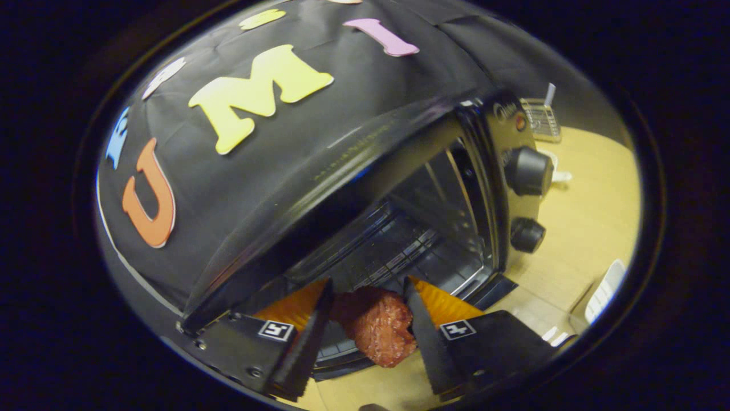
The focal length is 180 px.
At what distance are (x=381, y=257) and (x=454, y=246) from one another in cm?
9.5

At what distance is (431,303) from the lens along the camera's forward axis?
9.4 centimetres

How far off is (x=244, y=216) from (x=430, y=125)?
44.0cm

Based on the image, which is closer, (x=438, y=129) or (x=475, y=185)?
(x=438, y=129)

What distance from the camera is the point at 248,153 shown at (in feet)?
1.120

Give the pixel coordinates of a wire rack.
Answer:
[393, 251]

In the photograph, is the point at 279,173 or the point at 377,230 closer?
the point at 377,230

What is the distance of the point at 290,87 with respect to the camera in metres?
0.336

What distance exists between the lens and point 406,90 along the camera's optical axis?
43.9cm

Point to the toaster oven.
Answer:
(399, 188)

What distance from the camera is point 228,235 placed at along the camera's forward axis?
34.7 cm

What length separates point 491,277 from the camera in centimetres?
13.6

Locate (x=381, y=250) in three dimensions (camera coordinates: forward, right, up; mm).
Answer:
(241, 15, -65)

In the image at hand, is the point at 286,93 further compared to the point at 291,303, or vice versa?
the point at 286,93

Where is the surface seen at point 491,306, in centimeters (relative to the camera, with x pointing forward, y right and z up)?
(12.4, 12.1, -11.2)

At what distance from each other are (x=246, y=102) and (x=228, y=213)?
327mm

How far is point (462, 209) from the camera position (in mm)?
122

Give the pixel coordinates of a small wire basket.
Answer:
(540, 119)

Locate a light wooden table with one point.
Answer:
(587,217)

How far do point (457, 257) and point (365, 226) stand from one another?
160 millimetres

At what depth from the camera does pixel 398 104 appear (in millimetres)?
442
